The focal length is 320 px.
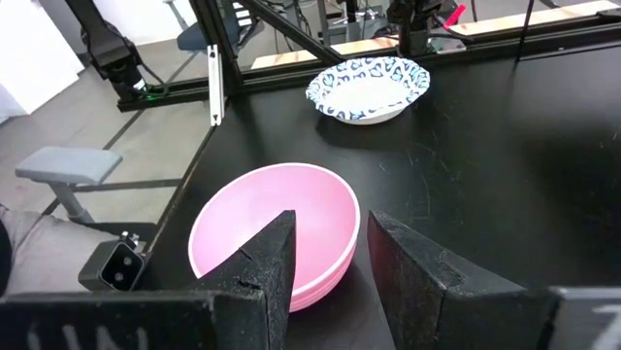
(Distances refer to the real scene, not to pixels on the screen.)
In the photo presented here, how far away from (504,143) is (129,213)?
1.900m

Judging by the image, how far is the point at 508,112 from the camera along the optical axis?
438 millimetres

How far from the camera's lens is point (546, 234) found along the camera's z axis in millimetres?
291

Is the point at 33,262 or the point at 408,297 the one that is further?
the point at 33,262

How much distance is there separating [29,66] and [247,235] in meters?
4.276

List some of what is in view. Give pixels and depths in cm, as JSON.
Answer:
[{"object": "pink bowl", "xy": [323, 216], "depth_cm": 32.0}]

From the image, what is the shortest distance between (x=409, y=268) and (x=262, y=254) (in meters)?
0.035

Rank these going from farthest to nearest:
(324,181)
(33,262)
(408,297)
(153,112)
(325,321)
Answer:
(153,112)
(33,262)
(324,181)
(325,321)
(408,297)

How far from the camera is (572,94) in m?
0.440

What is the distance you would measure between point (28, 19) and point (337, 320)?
14.865 ft

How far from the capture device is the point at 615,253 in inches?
10.48

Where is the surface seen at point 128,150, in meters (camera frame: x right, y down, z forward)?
(-1.346, -0.175, 2.351)

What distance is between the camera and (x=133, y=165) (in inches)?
85.71

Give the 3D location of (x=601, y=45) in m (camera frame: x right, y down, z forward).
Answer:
(0.489, -0.214, 0.523)

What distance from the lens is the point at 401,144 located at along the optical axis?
1.426 feet

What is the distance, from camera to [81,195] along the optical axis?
2.034m

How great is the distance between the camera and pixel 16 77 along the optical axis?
3.178 metres

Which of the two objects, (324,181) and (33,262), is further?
(33,262)
